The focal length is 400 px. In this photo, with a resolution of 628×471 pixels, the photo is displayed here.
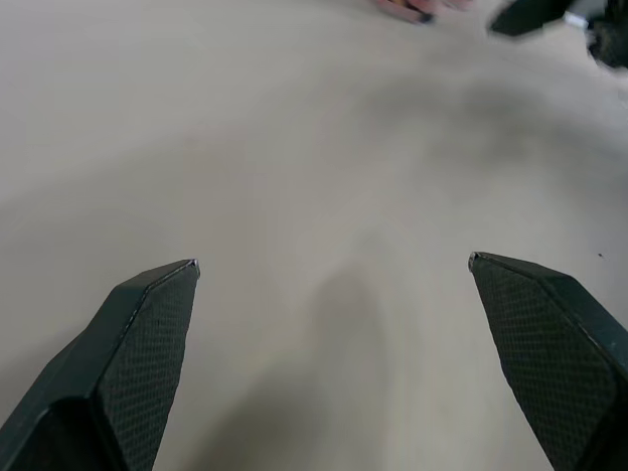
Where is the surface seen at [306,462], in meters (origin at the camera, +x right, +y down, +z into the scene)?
(-0.002, 0.057, 0.097)

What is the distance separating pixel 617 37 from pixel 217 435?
25.0 centimetres

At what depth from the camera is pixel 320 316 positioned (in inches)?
5.06

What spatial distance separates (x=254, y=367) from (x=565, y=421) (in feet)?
0.243

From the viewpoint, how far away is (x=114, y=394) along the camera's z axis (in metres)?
0.059

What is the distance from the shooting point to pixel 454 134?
24.0 cm

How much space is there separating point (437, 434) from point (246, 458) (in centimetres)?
5.4

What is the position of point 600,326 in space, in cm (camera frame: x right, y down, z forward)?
(4.6, 1.5, 6.3)

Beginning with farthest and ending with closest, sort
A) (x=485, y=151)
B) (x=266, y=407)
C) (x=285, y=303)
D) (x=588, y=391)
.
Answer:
(x=485, y=151)
(x=285, y=303)
(x=266, y=407)
(x=588, y=391)

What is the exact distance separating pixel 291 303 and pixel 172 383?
0.053 m

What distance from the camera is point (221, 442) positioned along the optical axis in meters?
0.092

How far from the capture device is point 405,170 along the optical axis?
0.198 metres

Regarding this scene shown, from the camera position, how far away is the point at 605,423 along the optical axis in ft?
0.189

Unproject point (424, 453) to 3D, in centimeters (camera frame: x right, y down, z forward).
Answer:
(3.0, 5.9, 10.6)

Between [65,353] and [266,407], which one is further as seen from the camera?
[266,407]

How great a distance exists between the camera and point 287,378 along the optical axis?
0.365 ft

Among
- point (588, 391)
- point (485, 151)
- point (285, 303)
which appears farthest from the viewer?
point (485, 151)

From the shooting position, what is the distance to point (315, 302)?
13.2cm

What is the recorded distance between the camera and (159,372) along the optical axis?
0.075 metres

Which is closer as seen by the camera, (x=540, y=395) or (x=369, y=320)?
(x=540, y=395)

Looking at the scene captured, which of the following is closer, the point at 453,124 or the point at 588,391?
the point at 588,391

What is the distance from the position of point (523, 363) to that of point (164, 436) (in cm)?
7.8
